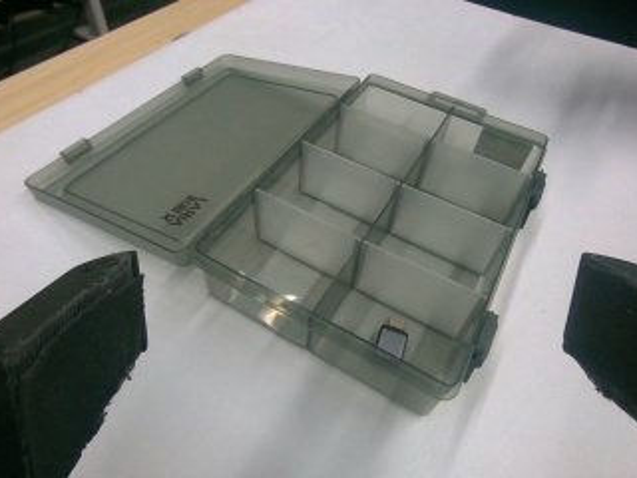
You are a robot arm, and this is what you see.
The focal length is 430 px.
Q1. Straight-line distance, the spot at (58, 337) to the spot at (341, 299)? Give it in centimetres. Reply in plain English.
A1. Somewhere around 17.9 centimeters.

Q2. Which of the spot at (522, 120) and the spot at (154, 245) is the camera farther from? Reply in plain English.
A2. The spot at (522, 120) is further.

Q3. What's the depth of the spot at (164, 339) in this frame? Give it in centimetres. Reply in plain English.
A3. 21.7 centimeters, roughly.

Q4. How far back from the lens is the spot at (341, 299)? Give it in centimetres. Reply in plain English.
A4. It's 23.1 centimeters away.

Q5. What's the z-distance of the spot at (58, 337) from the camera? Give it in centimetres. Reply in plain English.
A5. Depth: 6.0 centimeters.

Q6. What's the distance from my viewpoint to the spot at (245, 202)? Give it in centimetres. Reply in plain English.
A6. Its depth is about 23.1 centimeters.

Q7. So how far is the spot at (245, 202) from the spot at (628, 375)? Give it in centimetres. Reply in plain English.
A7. It comes to 18.6 centimeters.

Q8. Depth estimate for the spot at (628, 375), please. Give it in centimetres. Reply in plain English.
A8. It's 7.6 centimeters away.

